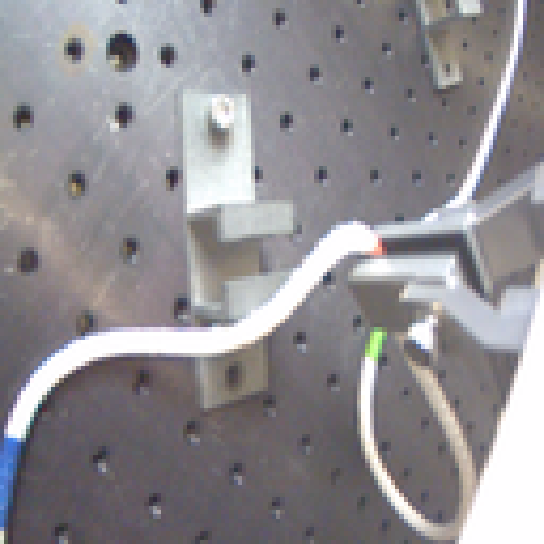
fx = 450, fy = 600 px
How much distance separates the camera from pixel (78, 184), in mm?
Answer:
Depth: 148 mm.
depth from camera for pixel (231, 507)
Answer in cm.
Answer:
Close to 17 cm.
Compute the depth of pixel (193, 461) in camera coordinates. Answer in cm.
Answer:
Somewhere near 16 cm.
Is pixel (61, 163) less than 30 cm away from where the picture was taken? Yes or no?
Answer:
Yes.
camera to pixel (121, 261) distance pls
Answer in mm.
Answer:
Around 142 mm.
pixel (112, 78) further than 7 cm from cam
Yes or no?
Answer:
Yes.
